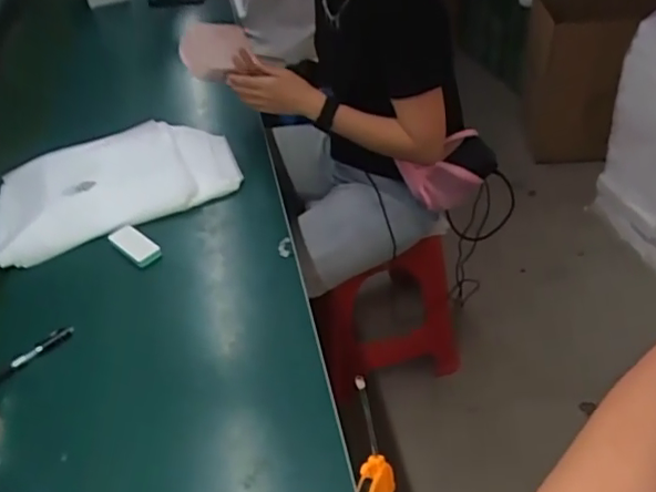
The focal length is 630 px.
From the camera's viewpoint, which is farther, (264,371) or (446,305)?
(446,305)

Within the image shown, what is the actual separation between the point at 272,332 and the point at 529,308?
1.006 metres

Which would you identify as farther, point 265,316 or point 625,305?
point 625,305

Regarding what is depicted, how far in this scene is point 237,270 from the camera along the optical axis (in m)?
0.954

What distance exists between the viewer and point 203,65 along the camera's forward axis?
3.757 ft

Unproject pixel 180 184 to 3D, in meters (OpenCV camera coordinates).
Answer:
(-0.257, -0.107, 1.092)

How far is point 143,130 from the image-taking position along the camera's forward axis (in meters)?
1.115

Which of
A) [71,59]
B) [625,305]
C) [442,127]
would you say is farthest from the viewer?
[625,305]

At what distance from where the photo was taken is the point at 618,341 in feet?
5.623

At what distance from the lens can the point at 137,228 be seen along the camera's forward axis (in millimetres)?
1009

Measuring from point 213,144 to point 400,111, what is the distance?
1.164ft

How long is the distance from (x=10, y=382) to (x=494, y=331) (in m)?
1.197

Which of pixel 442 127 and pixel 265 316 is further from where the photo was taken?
pixel 442 127

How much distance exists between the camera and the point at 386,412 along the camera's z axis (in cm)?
156.0

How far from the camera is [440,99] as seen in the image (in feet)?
3.479

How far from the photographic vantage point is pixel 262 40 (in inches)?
76.68

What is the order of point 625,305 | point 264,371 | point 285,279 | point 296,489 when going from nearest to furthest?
point 296,489 < point 264,371 < point 285,279 < point 625,305

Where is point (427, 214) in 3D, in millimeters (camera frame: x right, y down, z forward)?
(210, -67, 1337)

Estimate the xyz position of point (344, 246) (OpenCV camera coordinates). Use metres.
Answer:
(0.030, 0.001, 1.172)

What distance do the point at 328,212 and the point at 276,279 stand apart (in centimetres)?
26.9

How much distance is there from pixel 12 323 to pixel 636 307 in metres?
1.560

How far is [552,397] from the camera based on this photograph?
1667 mm

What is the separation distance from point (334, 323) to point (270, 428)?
72.2 centimetres
